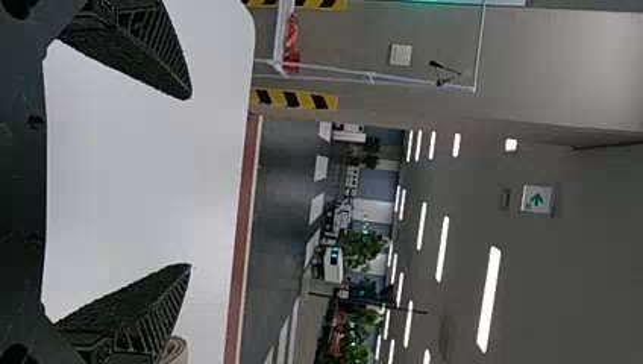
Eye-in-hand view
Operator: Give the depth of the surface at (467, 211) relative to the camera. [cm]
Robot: It's about 534.0 cm away.
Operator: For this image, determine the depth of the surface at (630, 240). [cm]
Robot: It's roughly 203.4 cm from the lens.
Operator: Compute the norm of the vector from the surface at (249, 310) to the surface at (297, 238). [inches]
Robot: That's roughly 93.1 in.
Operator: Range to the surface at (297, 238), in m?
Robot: Somewhere near 5.950 m.
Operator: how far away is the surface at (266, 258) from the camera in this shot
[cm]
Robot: About 405.9 cm.
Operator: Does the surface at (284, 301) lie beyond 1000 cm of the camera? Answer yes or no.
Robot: No.
